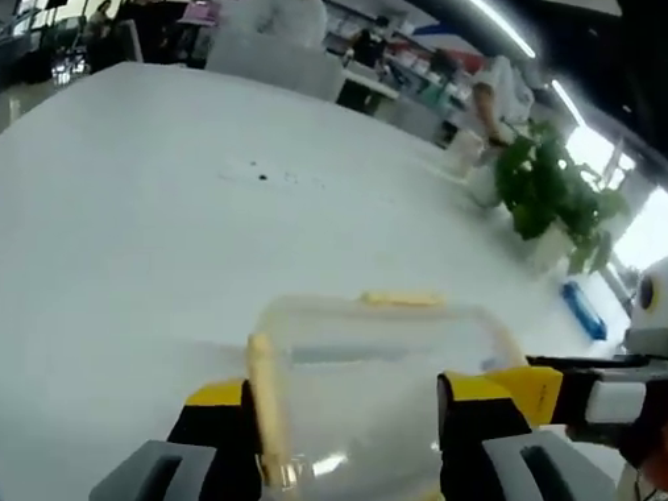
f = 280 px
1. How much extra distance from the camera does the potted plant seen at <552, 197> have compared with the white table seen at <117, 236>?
0.227 m
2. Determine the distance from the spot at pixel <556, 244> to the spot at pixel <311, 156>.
0.506 m
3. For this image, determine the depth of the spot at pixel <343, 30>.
3.446 m
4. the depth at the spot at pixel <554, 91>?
3.518 m
